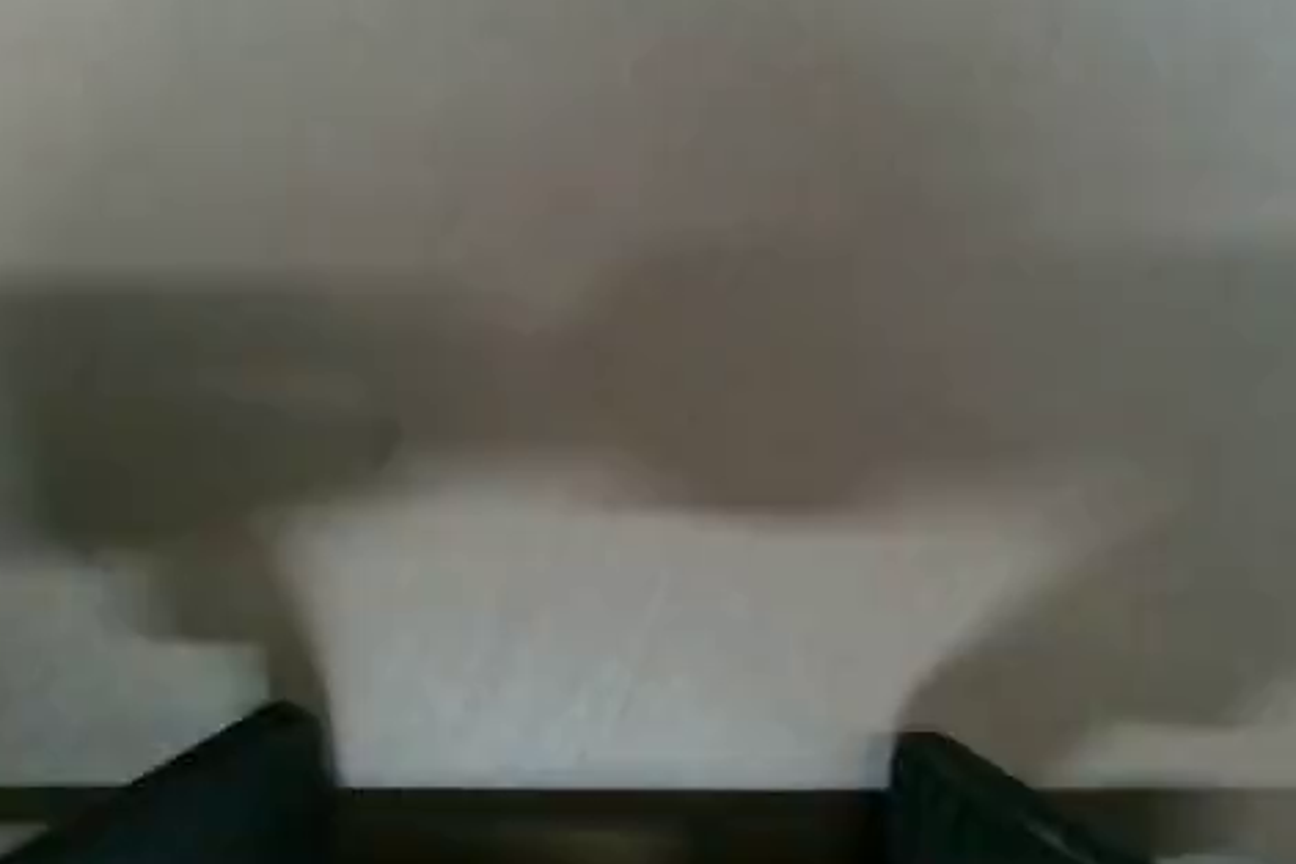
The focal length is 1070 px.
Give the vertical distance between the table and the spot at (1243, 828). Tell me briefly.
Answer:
Its height is 0.0 centimeters.
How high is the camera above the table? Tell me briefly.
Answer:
It's 10.9 centimeters up.
